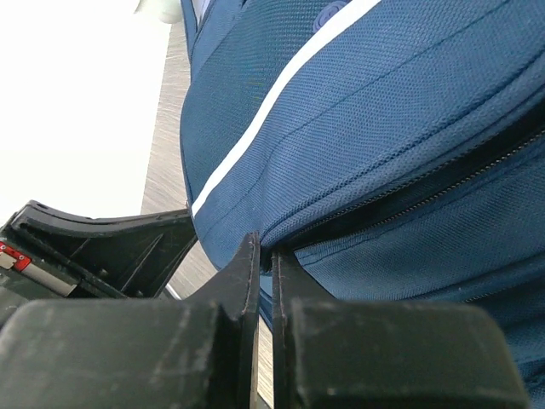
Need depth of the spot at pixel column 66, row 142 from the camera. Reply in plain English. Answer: Depth: 0.601 meters.
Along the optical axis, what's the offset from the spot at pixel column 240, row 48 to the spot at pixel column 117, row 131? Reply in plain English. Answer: Just about 0.426 meters.
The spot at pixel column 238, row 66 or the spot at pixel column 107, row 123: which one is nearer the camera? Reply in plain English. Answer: I'd say the spot at pixel column 238, row 66.
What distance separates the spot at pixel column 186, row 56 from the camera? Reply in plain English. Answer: Estimated at 0.527 meters.
